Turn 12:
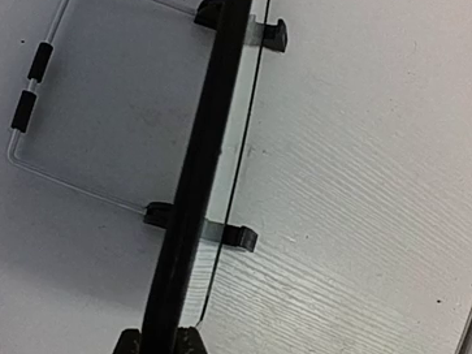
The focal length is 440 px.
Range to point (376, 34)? 14.9 inches
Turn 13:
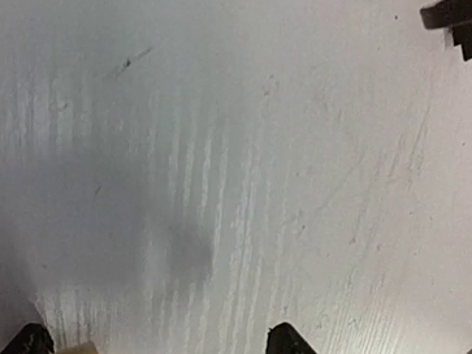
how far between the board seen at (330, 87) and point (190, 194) 2.0 inches
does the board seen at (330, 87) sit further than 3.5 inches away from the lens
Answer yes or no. yes
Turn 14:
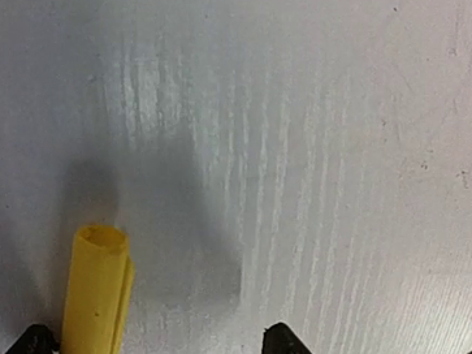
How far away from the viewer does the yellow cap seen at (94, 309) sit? 3.4 inches
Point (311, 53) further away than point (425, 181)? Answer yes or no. no
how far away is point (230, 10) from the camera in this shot 3.3 inches
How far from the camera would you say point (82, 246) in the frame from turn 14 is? 3.3 inches
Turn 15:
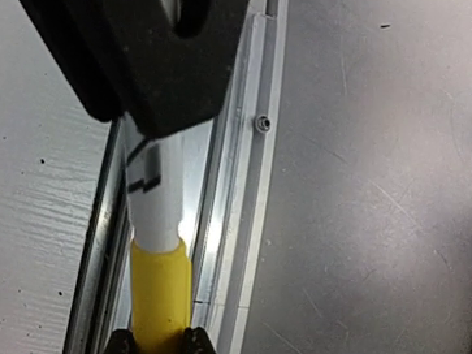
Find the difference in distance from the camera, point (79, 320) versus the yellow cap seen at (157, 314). 6.1 inches
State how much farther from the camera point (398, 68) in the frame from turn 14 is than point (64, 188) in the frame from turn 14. 1.0 inches
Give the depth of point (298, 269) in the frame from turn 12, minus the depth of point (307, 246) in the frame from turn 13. 6.8 inches
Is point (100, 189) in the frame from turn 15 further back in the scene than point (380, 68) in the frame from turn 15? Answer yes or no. no
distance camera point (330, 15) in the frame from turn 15 14.5 inches
